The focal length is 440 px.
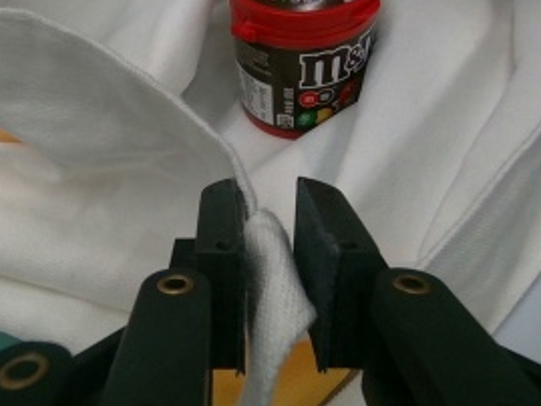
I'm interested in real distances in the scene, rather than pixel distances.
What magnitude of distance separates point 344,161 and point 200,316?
4.99 inches

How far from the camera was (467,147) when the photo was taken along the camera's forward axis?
0.188m

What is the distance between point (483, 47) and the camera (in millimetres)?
205

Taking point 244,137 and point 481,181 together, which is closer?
point 481,181

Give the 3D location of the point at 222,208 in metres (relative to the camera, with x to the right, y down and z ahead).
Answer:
(-0.010, 0.001, 0.089)

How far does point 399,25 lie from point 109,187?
0.484 ft

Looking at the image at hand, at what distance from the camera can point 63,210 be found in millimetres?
122

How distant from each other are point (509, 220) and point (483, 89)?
60 millimetres

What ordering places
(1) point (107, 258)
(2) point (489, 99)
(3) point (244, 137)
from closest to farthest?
(1) point (107, 258) → (2) point (489, 99) → (3) point (244, 137)

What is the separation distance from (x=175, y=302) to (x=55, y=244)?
2.65 inches

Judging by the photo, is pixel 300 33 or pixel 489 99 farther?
pixel 489 99

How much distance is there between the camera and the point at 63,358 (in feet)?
0.184

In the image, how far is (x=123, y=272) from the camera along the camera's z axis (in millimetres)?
116

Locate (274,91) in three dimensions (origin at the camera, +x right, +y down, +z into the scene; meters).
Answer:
(0.001, -0.051, 0.198)

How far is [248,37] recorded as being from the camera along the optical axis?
0.580ft

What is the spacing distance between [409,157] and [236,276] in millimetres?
123

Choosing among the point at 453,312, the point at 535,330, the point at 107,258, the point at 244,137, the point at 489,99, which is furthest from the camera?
the point at 244,137

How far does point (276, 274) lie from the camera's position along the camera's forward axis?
0.086m

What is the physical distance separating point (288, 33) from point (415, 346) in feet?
0.463

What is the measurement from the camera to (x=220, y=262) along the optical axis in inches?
2.92

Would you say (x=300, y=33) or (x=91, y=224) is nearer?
(x=91, y=224)

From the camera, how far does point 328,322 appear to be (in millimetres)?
80

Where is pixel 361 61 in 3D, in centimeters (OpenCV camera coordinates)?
(3.9, -6.2, 19.4)
